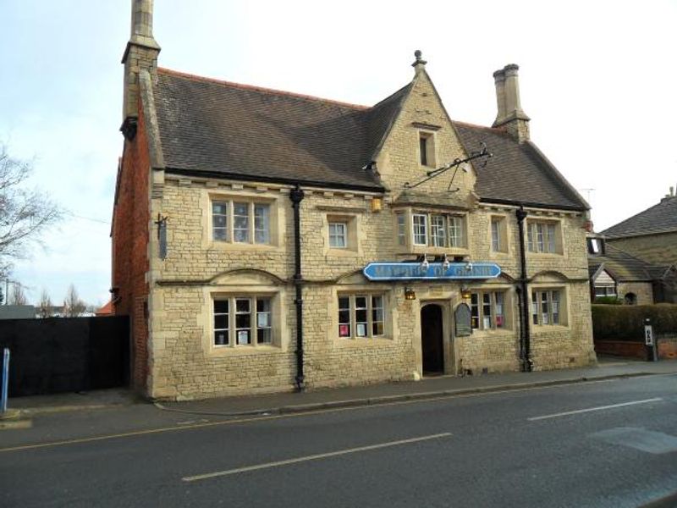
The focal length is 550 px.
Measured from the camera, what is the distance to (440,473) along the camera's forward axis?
6.88m

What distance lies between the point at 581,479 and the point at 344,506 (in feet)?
9.84

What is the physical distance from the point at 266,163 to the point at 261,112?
10.3 feet

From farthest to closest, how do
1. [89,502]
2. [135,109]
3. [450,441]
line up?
[135,109], [450,441], [89,502]

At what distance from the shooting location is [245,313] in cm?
1505

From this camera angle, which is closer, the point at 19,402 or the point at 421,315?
the point at 19,402

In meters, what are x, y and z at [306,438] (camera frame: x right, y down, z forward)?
(-0.53, 3.10, 9.21)

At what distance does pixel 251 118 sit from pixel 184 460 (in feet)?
39.7

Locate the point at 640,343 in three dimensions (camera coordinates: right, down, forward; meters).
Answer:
(13.42, 3.97, 24.44)

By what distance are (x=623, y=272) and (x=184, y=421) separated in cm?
3038

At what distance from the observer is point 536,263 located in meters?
20.4

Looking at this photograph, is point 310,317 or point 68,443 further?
point 310,317

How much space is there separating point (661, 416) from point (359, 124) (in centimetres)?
1304

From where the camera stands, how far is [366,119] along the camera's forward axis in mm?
19891

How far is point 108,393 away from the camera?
605 inches

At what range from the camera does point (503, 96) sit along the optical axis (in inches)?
976

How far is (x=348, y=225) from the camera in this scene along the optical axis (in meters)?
16.8

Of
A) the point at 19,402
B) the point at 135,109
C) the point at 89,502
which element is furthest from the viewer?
the point at 135,109

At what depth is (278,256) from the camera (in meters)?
15.3

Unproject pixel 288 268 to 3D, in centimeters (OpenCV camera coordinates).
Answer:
(-141, 42, 1542)

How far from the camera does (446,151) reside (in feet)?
62.0

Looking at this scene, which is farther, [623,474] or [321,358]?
[321,358]

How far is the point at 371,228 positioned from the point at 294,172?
2.95m
